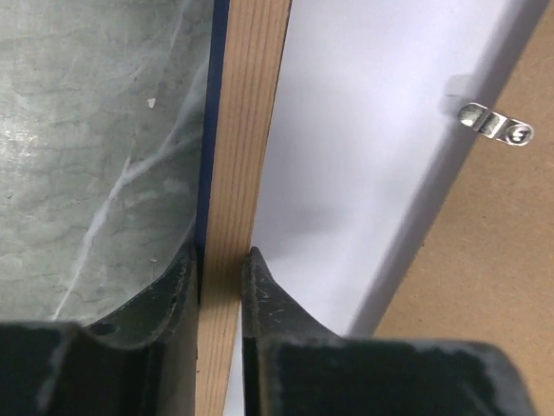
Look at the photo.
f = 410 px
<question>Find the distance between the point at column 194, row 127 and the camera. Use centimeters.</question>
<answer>Looks like 12.8 centimeters.</answer>
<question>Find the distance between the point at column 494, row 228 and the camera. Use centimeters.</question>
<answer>Looks like 15.5 centimeters.</answer>
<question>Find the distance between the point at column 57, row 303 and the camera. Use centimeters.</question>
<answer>Looks like 14.2 centimeters.</answer>
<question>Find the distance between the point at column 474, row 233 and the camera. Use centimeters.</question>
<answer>Looks like 15.8 centimeters.</answer>
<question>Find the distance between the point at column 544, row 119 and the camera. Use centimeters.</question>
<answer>Looks like 13.9 centimeters.</answer>
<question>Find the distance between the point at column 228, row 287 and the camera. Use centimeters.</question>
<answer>Looks like 13.6 centimeters.</answer>
